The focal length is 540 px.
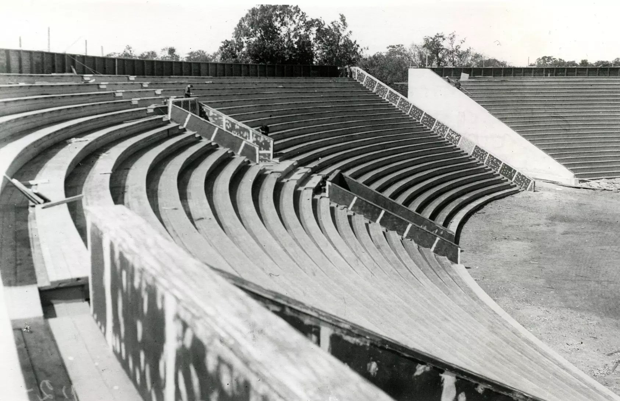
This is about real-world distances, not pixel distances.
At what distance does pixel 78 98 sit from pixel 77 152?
371cm

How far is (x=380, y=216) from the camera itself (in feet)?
41.3

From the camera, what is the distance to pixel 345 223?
11180 mm

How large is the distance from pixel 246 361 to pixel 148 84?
14477 mm

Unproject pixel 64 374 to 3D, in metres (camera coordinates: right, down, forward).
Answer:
(-1.01, 0.72, 2.22)

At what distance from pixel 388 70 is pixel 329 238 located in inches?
1155

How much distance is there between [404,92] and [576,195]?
1130 cm

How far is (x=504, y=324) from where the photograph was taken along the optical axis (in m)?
8.46

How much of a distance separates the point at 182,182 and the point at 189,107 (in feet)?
17.5

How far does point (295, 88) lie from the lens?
21344mm

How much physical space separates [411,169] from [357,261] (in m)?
9.37

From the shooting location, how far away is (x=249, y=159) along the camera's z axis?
40.8 ft

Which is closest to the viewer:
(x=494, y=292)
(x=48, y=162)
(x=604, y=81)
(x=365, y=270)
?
(x=48, y=162)

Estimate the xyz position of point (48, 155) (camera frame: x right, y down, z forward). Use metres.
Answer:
(-3.31, -0.57, 6.81)

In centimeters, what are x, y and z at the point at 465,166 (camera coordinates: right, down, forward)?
(567, -122, 1956)

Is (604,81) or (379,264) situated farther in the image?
(604,81)

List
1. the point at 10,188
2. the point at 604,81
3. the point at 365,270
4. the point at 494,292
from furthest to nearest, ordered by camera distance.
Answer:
the point at 604,81
the point at 494,292
the point at 365,270
the point at 10,188

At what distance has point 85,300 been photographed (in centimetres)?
292

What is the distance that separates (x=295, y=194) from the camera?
1155 centimetres

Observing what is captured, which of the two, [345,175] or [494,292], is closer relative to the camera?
[494,292]

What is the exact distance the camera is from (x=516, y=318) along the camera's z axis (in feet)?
30.4

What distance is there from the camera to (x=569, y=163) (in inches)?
840

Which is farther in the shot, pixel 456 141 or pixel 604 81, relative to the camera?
pixel 604 81
